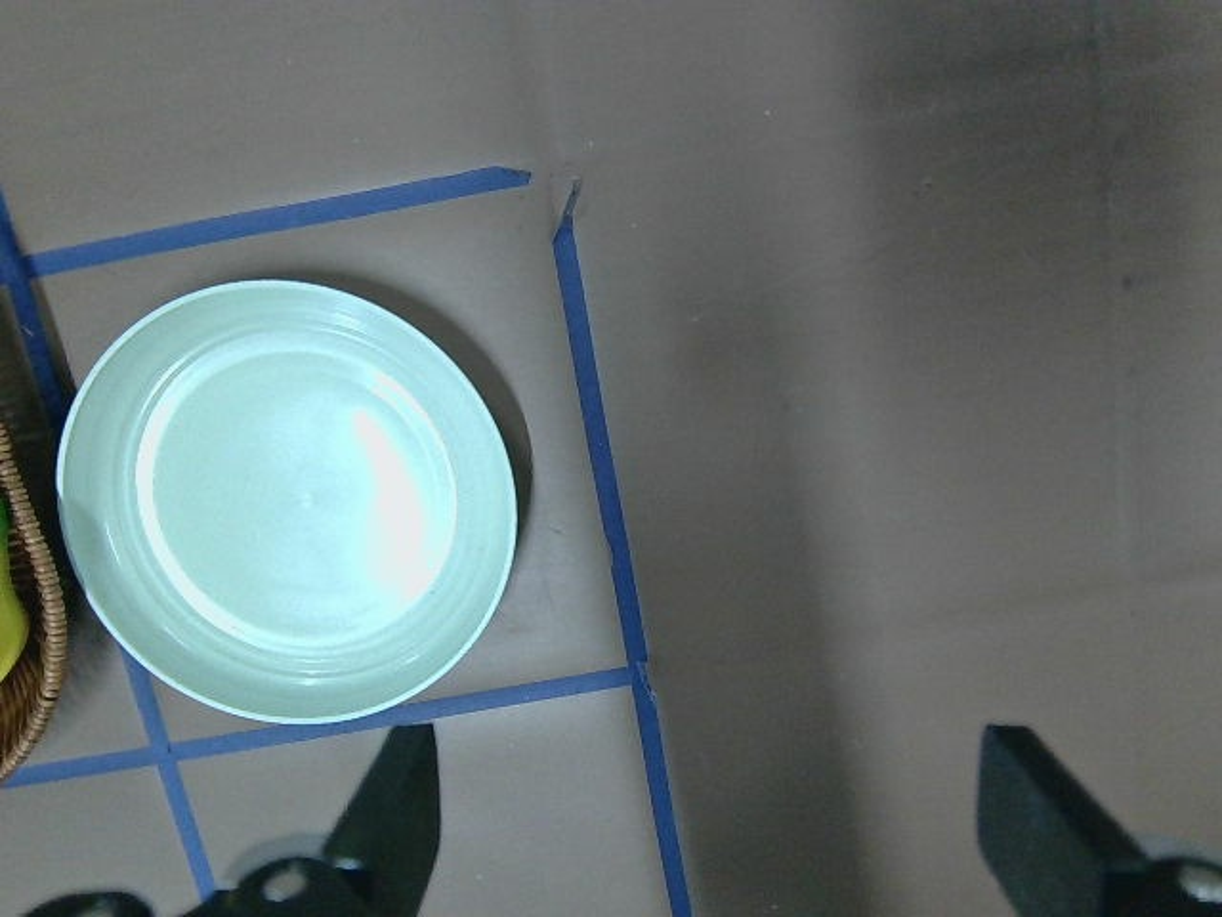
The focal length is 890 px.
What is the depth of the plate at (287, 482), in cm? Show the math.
Real span ≈ 19.6 cm
Edge pixels: (60, 501), (514, 501)
Apparent span = 514 − 60 = 454 px
Depth = focal length × real span ÷ apparent span = 890 × 19.6 ÷ 454 = 38.4 cm
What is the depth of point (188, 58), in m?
0.366
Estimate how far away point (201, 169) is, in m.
0.377
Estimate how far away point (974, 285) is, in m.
0.396
